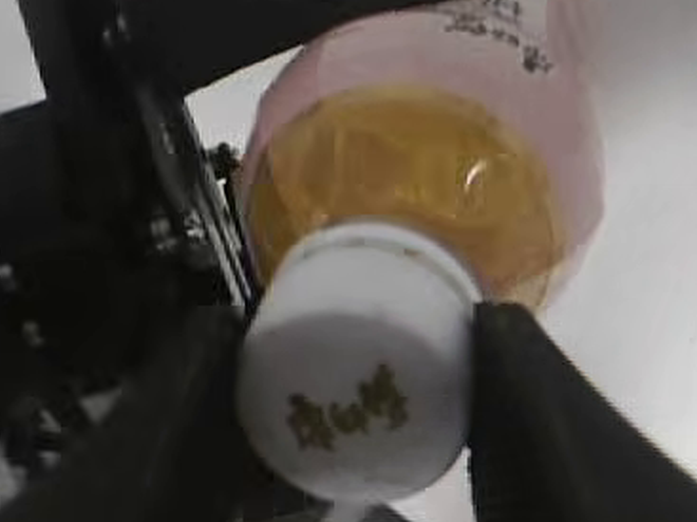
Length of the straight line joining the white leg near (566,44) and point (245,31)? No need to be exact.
I can't tell, because I don't see any white leg.
Who is nearer to the camera, point (14,25) or the white cap near (356,393)?
the white cap near (356,393)
What's the camera's distance to point (350,18)? No need to be exact.
about 19 centimeters
